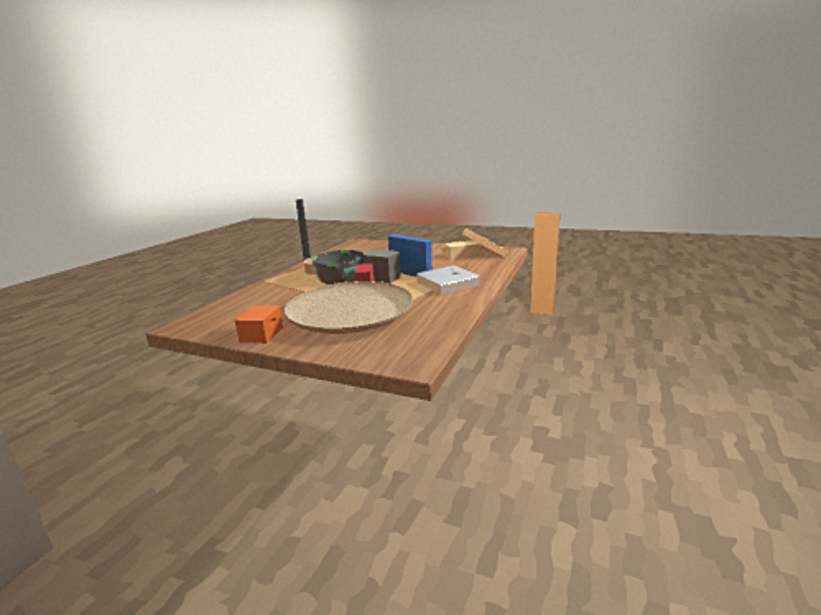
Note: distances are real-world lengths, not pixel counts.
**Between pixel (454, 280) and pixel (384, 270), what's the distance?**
6.8 inches

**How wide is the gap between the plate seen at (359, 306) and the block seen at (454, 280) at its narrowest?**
3.1 inches

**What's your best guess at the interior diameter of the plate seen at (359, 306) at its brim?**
9.7 inches

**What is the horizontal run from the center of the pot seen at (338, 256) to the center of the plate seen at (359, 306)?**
9.6 inches

